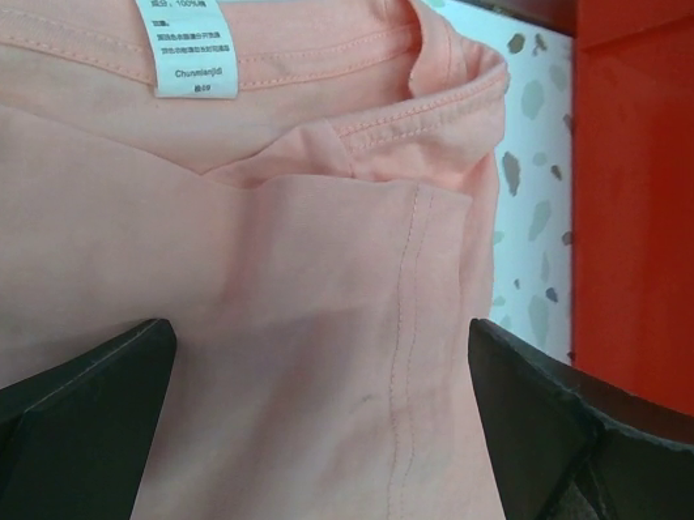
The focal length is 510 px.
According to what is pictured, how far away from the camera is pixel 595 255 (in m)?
0.251

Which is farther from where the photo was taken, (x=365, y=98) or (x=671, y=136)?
(x=671, y=136)

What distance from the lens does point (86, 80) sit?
0.133 m

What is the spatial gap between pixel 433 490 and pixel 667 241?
0.470ft

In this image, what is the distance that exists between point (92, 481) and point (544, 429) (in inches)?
3.46

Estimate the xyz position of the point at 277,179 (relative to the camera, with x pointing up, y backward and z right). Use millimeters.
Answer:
(24, -151, -21)

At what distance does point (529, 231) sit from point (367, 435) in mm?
132

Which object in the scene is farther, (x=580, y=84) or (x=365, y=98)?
(x=580, y=84)

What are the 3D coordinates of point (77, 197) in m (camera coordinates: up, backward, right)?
(0.016, -0.130, -0.069)

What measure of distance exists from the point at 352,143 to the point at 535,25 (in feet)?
0.509

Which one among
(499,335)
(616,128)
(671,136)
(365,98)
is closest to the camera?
(499,335)

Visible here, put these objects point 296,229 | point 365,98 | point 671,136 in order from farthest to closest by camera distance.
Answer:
point 671,136
point 365,98
point 296,229

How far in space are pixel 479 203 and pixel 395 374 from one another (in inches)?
2.93

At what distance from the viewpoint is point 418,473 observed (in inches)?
7.32

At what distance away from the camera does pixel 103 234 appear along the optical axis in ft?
0.437

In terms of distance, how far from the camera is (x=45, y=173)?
0.415 feet

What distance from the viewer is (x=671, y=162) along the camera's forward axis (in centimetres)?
21.3

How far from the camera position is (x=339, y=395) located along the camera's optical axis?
16.2 cm

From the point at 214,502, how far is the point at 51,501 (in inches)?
2.70

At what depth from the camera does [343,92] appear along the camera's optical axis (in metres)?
0.175

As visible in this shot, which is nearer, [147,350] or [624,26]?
[147,350]

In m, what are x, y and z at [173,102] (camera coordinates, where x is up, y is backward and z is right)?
(0.046, -0.145, -0.050)

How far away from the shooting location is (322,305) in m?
0.158
